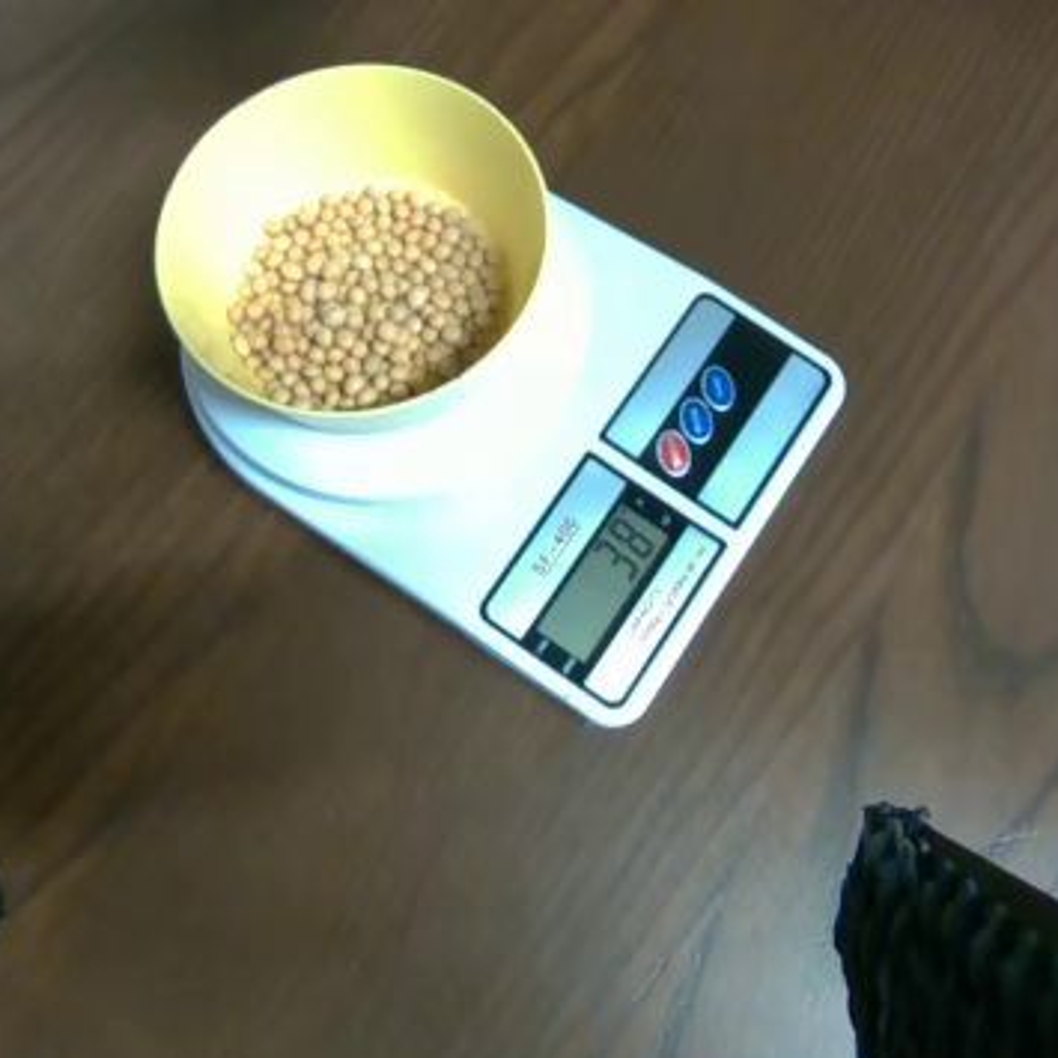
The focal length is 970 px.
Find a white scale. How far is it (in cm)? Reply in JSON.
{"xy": [558, 511], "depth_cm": 31.9}
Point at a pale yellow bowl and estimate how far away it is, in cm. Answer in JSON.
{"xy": [347, 129], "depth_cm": 31.8}
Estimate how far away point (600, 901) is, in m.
0.30
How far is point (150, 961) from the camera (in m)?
0.31
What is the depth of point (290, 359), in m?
0.31
